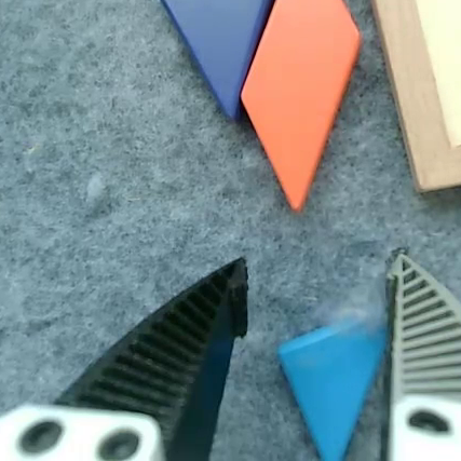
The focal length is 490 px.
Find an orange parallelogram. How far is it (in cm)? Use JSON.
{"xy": [306, 55], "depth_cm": 12.4}
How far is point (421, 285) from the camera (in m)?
0.11
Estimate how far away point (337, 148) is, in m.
0.13
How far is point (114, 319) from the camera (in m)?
0.14
